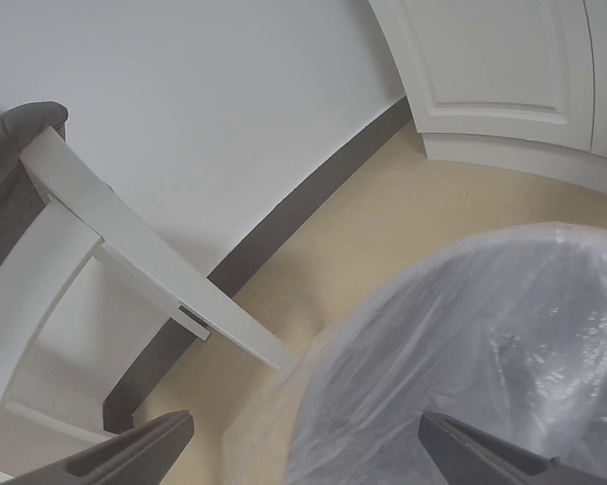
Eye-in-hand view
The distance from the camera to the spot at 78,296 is 40.4 centimetres.
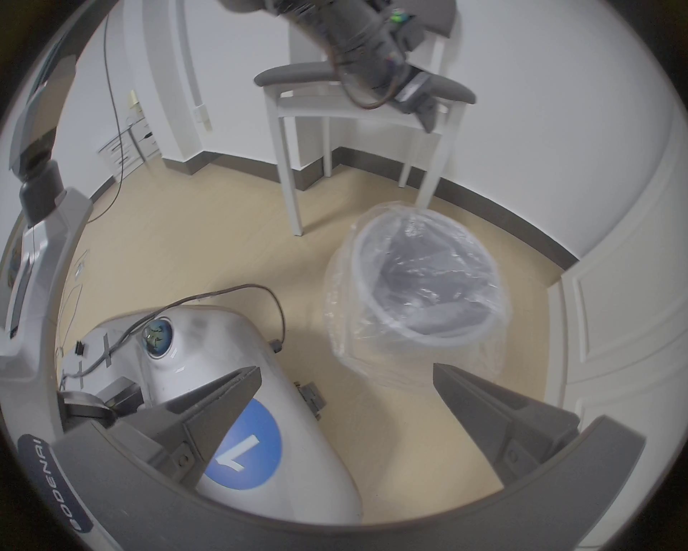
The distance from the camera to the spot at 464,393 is 6.3 centimetres.
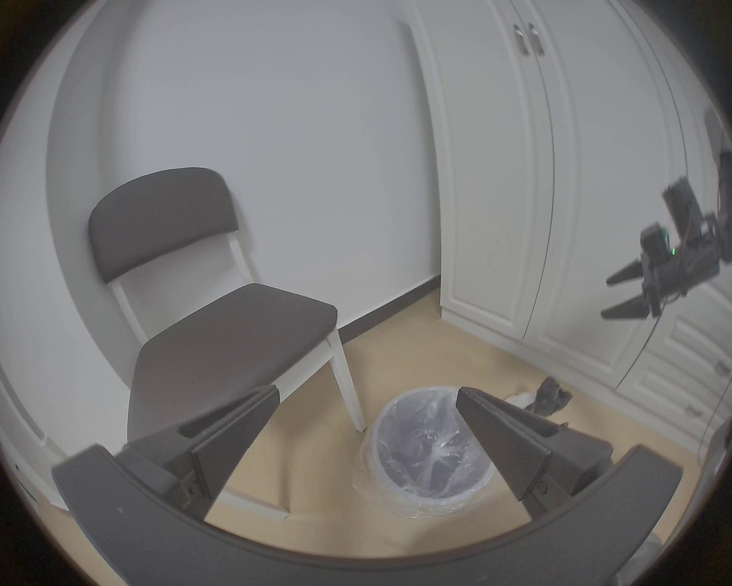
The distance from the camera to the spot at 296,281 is 68.8 centimetres.
